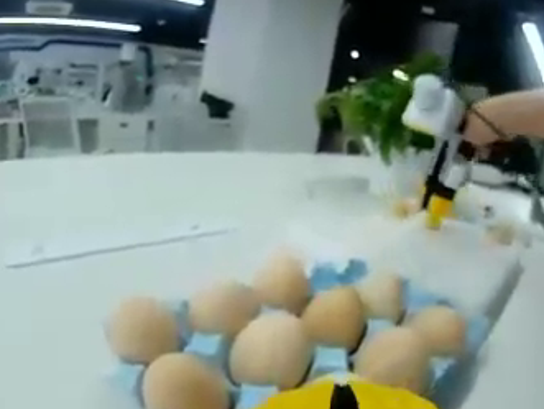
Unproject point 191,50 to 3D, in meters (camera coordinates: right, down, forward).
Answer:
(-1.174, -2.102, 4.405)

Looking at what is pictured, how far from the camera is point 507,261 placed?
369 millimetres

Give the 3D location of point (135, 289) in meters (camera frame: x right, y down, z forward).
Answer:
(-0.123, 0.073, 0.288)

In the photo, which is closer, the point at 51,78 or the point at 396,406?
the point at 396,406

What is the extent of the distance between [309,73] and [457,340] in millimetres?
3470

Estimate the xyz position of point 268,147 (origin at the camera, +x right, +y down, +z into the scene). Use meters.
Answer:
(-0.038, -0.546, 3.310)

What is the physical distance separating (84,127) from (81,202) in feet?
6.025

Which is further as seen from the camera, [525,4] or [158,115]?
[525,4]

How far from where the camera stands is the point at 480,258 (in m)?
0.370

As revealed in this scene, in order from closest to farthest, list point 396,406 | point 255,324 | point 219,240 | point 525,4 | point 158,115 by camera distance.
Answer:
1. point 396,406
2. point 255,324
3. point 219,240
4. point 158,115
5. point 525,4

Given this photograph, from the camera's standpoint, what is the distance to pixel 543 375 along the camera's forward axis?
193 mm

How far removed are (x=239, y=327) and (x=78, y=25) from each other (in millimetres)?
4974

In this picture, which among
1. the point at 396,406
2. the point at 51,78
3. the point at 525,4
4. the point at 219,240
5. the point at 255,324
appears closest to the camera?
the point at 396,406

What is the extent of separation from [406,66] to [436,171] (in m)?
0.360

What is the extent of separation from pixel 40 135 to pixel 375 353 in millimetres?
2223

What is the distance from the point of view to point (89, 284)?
0.282 metres

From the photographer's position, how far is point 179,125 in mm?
2210

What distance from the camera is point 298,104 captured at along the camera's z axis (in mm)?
3366

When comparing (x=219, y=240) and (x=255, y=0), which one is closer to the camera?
(x=219, y=240)

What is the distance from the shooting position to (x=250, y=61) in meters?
3.078

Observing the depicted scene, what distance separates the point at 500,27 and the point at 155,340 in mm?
4649

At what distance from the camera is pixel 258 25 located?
3.011 metres

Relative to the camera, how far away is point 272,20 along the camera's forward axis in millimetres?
2997
